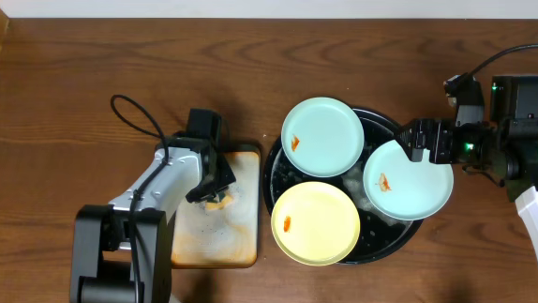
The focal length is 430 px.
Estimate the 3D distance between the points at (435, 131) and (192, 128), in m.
0.39
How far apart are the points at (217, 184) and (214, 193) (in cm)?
2.6
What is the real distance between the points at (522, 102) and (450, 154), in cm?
14.2
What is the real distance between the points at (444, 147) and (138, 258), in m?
0.44
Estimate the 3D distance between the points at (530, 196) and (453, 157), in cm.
17.7
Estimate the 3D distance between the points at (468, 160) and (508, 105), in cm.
10.4
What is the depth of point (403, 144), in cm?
68.1
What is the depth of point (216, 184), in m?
0.81
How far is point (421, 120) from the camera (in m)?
0.62
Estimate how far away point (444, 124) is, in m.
0.62
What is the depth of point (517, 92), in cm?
51.1
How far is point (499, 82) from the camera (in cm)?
53.9
